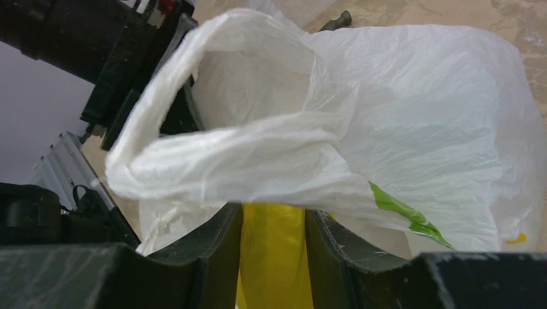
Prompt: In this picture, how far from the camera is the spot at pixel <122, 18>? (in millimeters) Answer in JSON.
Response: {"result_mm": 169}

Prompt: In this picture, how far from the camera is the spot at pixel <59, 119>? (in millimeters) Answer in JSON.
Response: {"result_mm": 560}

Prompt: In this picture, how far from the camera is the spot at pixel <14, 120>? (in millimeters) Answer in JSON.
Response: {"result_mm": 511}

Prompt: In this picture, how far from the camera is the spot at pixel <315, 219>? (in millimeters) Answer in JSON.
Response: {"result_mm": 109}

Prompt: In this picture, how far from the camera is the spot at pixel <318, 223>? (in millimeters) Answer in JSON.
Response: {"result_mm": 105}

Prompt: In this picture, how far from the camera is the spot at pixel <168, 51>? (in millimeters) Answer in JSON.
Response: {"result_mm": 173}

